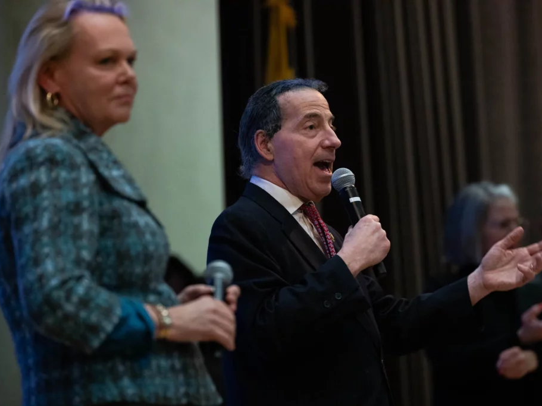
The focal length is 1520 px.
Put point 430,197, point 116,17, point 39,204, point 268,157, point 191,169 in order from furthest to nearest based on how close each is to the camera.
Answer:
point 430,197 > point 191,169 > point 268,157 > point 116,17 > point 39,204

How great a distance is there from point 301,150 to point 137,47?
3.52 m

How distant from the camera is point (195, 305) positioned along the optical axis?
282cm

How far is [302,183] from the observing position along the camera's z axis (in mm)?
4043

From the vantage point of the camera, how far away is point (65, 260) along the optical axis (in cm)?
266

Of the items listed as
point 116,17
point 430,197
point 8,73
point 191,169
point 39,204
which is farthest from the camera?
point 430,197

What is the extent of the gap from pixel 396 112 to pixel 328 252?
5243 mm

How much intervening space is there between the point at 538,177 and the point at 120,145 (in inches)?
153

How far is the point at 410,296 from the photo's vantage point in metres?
8.86

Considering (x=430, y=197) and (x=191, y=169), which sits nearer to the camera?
(x=191, y=169)

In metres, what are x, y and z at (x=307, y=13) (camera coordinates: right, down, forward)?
(0.21, -1.11, 8.89)

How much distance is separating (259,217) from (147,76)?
3688 millimetres

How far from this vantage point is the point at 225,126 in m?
8.06

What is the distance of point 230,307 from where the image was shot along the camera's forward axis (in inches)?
117

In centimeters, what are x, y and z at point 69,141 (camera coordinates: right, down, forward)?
(-39, -12, 291)

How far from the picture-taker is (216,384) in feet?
21.1

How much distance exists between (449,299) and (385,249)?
65cm

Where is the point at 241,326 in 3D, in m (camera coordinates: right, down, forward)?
(-0.07, 0.30, 3.63)

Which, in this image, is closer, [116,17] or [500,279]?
[116,17]

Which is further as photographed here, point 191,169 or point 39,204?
point 191,169

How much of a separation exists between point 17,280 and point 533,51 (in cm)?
791

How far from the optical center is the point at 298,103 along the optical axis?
4.12 metres

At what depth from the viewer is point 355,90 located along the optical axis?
8.84 metres
